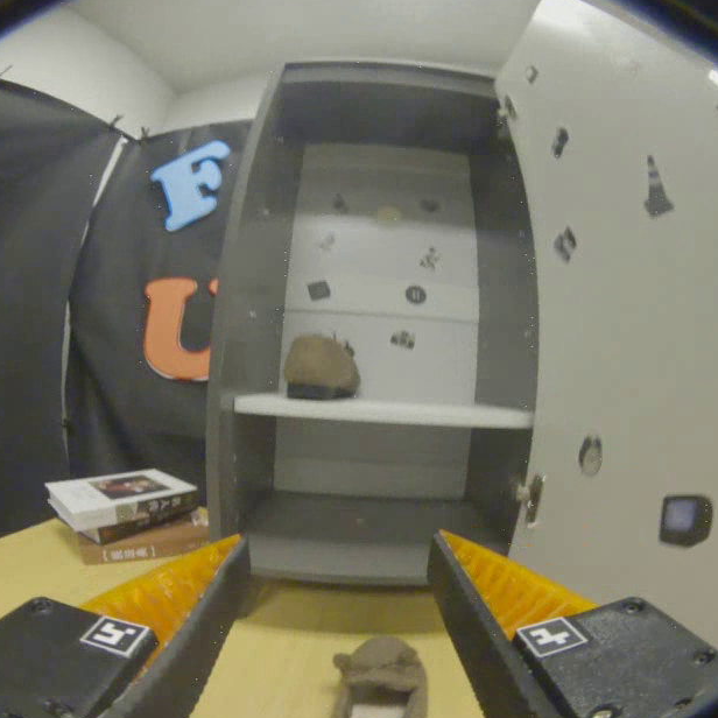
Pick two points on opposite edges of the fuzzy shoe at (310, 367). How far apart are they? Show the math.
Physical size ≈ 8.8 cm
Edge pixels: (283, 367), (356, 367)
Size in pixels = 356 - 283 = 73 px
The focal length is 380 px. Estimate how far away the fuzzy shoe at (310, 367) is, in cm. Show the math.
Distance = focal length × physical size / size in pixels = 380 × 8.8 / 73 = 45.8 cm
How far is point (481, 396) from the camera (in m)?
0.60
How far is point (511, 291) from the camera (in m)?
0.48
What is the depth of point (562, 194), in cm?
28.3
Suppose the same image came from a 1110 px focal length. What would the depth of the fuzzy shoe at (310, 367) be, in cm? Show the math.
Distance = focal length × physical size / size in pixels = 1110 × 8.8 / 73 = 133.8 cm
